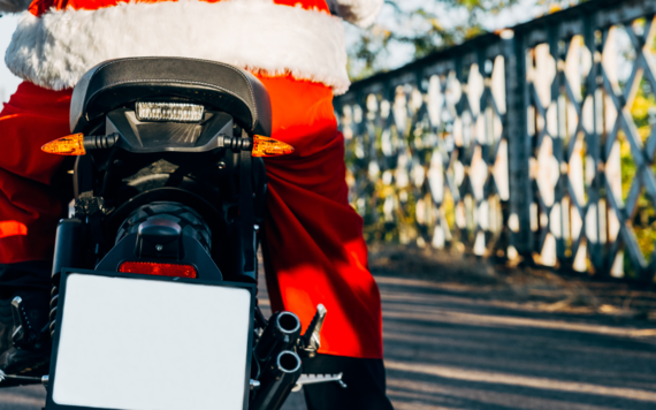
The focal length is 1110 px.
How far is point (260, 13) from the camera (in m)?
1.789
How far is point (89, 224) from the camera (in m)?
1.610
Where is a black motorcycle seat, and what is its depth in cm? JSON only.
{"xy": [172, 84], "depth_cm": 154.4}
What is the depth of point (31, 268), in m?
1.775
